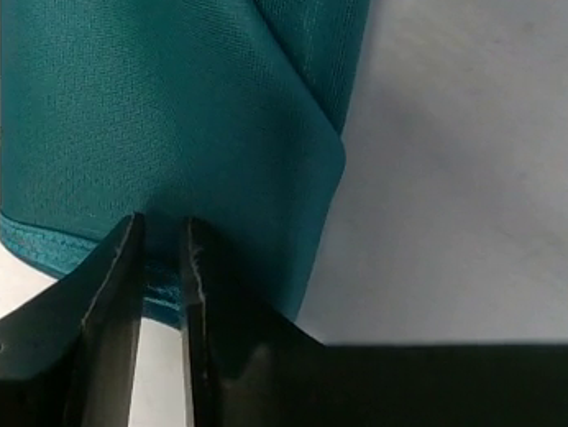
Subtracting the depth of the point at (388, 362) from that of the point at (281, 160) gives 9.6 cm.
Measured from the camera, the point at (526, 63) is 10.7 cm away.
From the look of it, the point at (534, 225) is 11.8 cm from the camera.
The point at (317, 91) and the point at (526, 63) sit about 3.6 cm from each other.
The depth of the point at (317, 91) is 12.3 cm.
